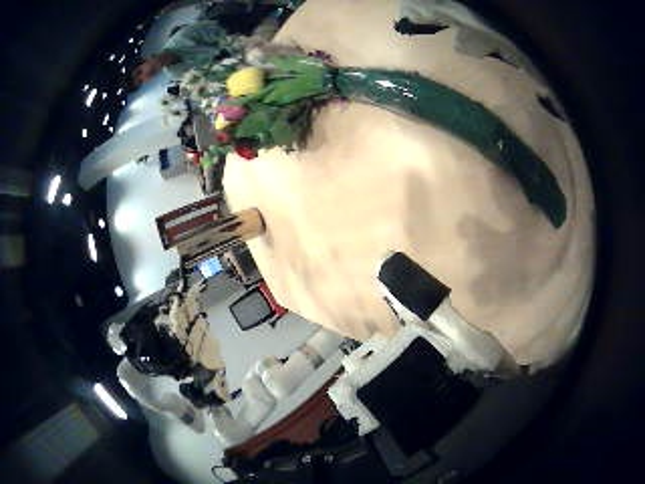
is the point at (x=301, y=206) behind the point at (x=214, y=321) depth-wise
no

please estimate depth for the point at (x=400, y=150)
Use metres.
about 0.145 metres

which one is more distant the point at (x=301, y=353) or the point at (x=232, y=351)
the point at (x=232, y=351)

